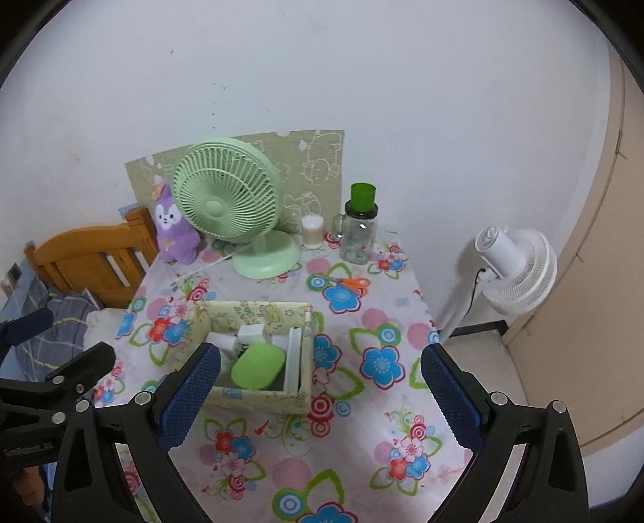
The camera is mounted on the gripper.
Range to the tabletop at pixel [403, 402]?
a: 351 mm b: 746 mm
a
From where the camera stands, is pixel [236, 410] or the jar at pixel [358, 233] closer?
a: the jar at pixel [358, 233] b: pixel [236, 410]
b
In this picture, how far from the camera is pixel [428, 317]?
a: 883 mm b: 473 mm c: 1648 mm
b
